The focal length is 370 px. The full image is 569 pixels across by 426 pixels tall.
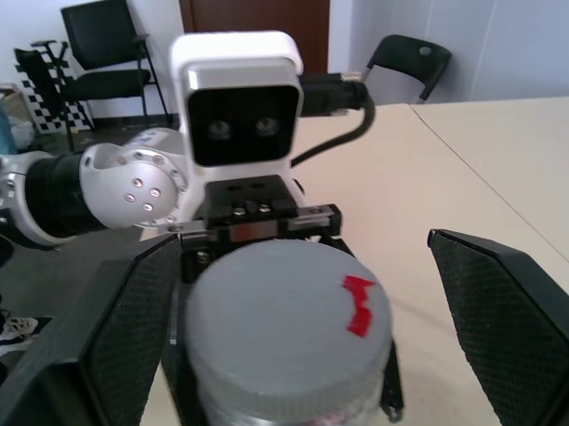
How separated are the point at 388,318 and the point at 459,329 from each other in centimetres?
2.2

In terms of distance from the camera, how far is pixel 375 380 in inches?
2.86

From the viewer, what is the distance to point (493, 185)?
1.346ft

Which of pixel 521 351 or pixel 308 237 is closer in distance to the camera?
pixel 521 351

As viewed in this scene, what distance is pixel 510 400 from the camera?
0.069 m

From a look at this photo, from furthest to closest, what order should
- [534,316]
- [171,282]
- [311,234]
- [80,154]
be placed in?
[80,154] → [311,234] → [171,282] → [534,316]

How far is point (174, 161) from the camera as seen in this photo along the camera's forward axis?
217 mm

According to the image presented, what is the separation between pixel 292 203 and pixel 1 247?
21.9cm

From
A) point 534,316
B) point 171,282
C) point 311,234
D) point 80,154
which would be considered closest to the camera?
point 534,316

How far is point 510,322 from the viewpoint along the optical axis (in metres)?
0.069

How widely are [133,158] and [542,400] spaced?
21.1 centimetres

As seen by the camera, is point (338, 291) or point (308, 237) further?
point (308, 237)

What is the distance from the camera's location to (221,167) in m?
0.150

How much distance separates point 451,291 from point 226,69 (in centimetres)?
9.5

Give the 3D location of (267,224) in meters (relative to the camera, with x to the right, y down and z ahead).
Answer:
(-0.007, 0.004, 0.138)

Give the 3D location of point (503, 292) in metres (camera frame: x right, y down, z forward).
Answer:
(0.042, 0.015, 0.071)

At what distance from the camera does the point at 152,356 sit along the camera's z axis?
7.7 centimetres

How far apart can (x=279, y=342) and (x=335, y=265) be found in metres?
0.026

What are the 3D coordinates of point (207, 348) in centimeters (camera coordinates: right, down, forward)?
(-1.5, 2.6, 7.0)

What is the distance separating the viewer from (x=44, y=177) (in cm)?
22.0

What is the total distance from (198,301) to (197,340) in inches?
0.41

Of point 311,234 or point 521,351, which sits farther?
point 311,234

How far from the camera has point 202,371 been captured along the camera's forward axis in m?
0.071
